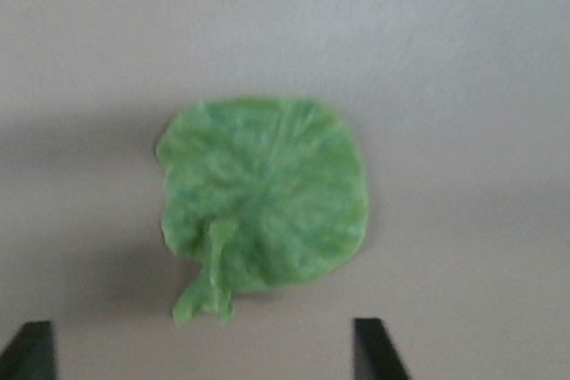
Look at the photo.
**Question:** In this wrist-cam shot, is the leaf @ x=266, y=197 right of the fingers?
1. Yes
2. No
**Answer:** 1

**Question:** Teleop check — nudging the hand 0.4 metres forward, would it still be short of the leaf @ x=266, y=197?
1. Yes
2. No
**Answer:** 2

